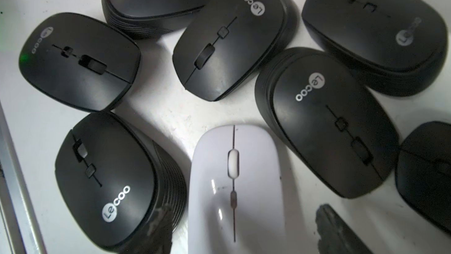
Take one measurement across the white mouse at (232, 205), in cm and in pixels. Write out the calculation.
Physical size ≈ 5.6 cm
Edge pixels: (188, 207), (283, 204)
Size in pixels = √((283 − 188)² + (207 − 204)²) = 95 px
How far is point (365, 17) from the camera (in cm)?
13.2
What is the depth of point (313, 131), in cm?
12.0
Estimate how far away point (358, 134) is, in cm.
12.0
